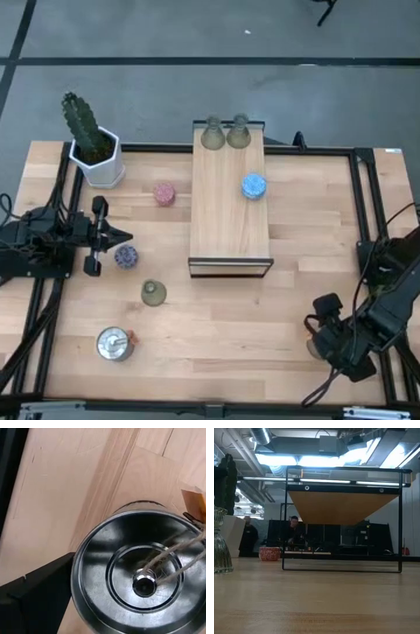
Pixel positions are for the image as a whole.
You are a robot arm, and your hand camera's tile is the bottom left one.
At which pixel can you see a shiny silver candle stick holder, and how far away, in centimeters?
(146, 579), 8.2 centimeters

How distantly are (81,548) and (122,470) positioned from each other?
0.10 m

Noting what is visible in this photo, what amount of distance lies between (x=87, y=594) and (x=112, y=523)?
3.9 cm

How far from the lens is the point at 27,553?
200 millimetres

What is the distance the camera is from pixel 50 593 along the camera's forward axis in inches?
3.14

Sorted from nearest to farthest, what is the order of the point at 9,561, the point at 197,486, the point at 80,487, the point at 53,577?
the point at 53,577 → the point at 197,486 → the point at 80,487 → the point at 9,561

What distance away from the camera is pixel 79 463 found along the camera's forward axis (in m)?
0.17

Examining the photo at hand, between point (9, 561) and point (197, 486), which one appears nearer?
point (197, 486)

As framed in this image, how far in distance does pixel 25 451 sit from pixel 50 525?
70mm

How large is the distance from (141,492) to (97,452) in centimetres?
5.3

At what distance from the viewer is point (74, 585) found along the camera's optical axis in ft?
0.31

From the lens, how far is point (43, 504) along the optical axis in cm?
18.6

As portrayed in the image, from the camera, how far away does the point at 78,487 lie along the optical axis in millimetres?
177

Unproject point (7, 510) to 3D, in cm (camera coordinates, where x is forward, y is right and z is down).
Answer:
(19.7, -9.3, -2.0)

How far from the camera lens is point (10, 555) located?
0.20 m

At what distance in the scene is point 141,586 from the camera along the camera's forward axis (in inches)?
3.26

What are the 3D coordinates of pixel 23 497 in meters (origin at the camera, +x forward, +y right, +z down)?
(0.189, -0.075, -0.031)

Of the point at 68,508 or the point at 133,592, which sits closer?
the point at 133,592
